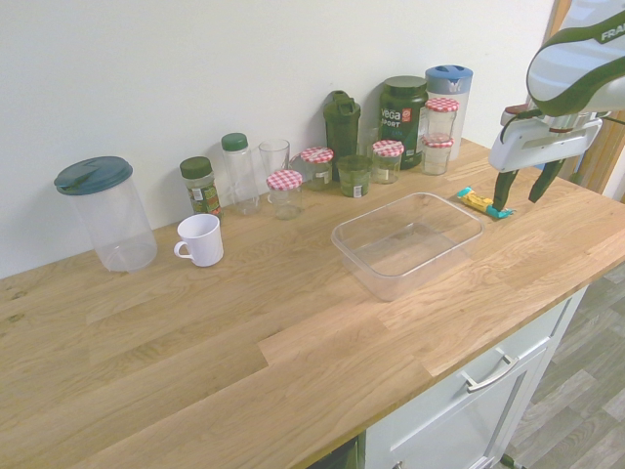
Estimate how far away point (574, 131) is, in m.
0.631
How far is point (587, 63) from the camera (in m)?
0.420
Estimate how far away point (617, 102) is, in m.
0.459
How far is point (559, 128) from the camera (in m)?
0.597
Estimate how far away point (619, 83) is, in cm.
43.9
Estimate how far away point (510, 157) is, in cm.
61.1
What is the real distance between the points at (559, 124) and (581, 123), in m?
0.034
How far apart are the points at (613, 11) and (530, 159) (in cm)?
21.8
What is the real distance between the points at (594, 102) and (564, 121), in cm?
13.5
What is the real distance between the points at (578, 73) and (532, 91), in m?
0.060
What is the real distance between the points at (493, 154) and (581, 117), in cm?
12.7
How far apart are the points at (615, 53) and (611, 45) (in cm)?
1.0
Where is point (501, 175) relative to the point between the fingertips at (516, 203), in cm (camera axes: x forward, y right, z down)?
-5.8, -5.6, -4.5
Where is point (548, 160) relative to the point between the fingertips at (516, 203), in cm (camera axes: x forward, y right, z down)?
-7.6, 1.4, -6.7
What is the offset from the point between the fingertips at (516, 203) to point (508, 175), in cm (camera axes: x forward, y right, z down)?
-7.6, -5.4, -4.2
